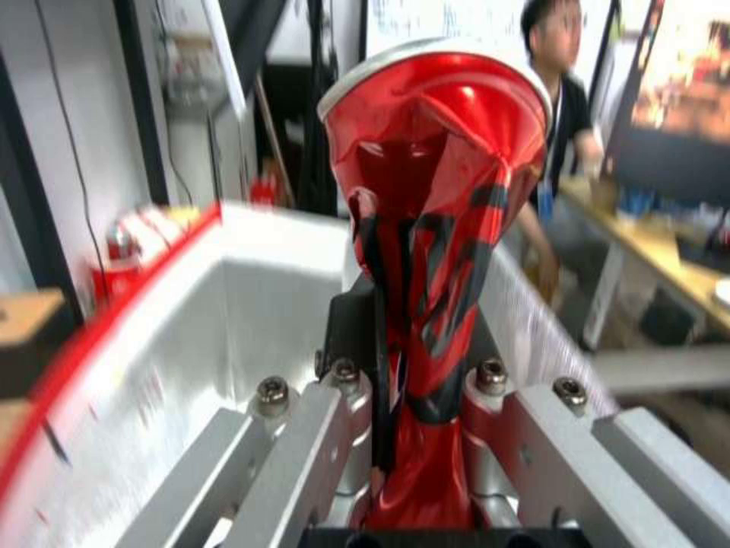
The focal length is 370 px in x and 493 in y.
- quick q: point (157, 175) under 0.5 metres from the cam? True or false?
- False.
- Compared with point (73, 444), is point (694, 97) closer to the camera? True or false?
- False.
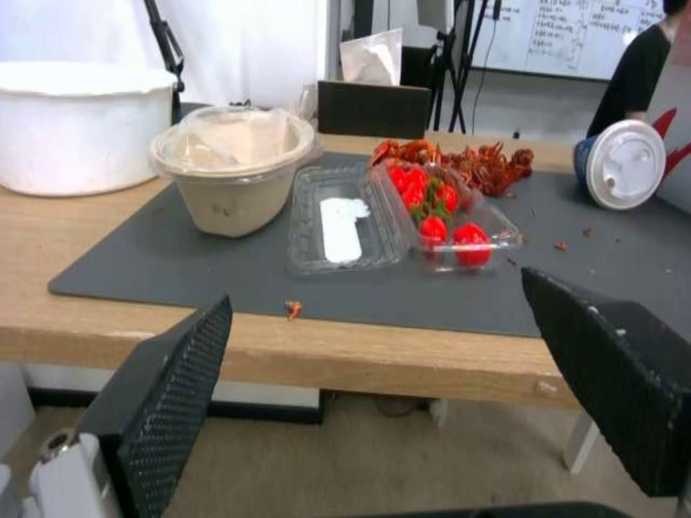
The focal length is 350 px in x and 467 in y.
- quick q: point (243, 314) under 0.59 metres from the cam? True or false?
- True.
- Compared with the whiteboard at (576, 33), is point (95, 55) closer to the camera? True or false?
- True.
